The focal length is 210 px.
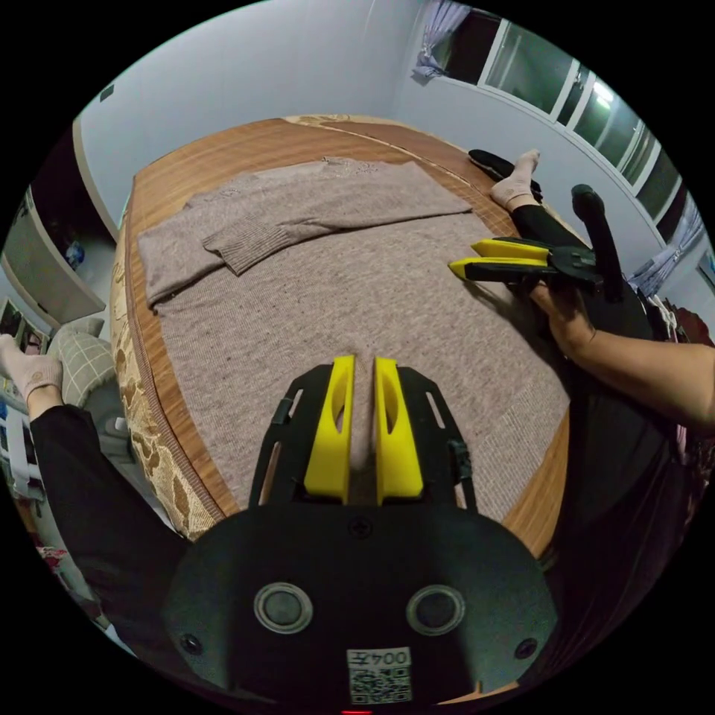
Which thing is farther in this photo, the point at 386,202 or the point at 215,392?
the point at 386,202

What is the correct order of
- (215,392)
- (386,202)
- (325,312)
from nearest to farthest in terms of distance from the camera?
(215,392) → (325,312) → (386,202)

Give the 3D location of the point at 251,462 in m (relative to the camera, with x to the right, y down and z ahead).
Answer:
(-0.094, 0.084, 0.156)

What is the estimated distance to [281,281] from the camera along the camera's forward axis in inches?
8.96

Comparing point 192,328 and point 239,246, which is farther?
point 239,246

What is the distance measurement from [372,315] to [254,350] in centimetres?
13.0

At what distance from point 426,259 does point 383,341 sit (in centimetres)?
16.6

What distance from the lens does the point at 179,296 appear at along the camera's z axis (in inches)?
7.65

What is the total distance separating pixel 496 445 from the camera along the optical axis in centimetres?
19.7

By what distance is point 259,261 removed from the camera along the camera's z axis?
0.23 m

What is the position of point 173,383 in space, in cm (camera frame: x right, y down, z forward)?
(-19.3, 2.0, 16.5)

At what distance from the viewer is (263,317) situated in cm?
20.7

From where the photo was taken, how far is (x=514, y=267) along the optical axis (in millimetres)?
208

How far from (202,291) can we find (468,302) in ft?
1.15

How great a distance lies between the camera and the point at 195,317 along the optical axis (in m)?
0.19

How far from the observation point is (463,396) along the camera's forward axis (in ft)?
0.69

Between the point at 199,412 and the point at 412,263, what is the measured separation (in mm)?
317

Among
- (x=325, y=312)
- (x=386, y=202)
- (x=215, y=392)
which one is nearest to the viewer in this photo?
(x=215, y=392)

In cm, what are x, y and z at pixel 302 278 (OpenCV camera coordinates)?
(-7.0, -10.3, 23.4)

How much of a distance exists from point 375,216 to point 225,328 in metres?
0.29

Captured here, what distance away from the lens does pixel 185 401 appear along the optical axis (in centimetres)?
16.2

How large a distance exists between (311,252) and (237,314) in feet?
0.41

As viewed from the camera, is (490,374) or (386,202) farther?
(386,202)
